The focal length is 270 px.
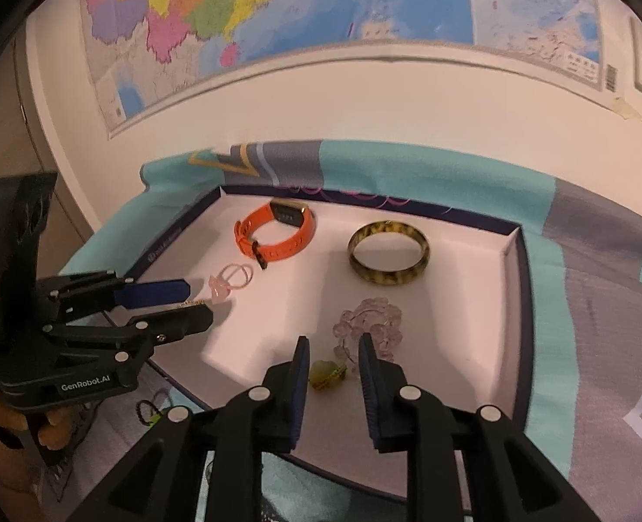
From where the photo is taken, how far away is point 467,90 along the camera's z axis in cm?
18.4

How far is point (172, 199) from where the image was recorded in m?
0.371

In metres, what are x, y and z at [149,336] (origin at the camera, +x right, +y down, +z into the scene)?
(-0.089, 0.037, 0.113)

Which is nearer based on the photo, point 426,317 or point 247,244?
point 426,317

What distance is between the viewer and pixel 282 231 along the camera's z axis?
242mm

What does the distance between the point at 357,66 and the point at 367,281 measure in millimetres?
215

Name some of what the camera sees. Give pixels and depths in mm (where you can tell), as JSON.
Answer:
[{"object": "yellow-green charm", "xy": [326, 374], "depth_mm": 131}, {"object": "clear bead bracelet", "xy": [373, 323]}]

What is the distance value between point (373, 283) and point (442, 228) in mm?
73

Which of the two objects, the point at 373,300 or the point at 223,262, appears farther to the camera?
the point at 223,262

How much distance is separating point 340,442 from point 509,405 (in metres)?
0.089

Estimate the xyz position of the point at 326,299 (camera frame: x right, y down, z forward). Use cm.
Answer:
(0.3, 2.6, 17.9)

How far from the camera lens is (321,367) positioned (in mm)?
135

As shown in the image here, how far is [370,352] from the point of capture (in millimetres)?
101

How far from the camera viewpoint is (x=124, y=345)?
0.100m

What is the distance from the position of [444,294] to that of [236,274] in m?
0.161

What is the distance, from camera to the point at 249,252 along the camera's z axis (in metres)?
0.210

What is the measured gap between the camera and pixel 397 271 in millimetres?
173

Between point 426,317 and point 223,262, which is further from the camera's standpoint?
point 223,262
